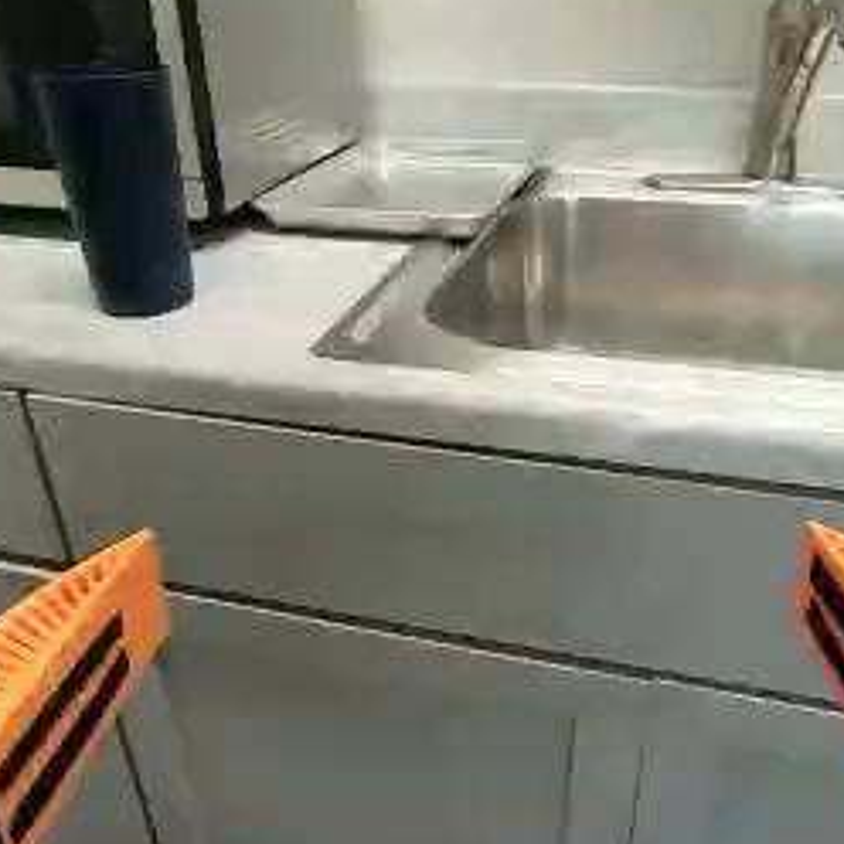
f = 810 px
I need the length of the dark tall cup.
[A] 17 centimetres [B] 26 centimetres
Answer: A
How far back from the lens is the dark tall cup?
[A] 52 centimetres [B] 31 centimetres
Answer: A
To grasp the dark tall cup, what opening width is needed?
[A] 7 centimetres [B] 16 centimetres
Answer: A
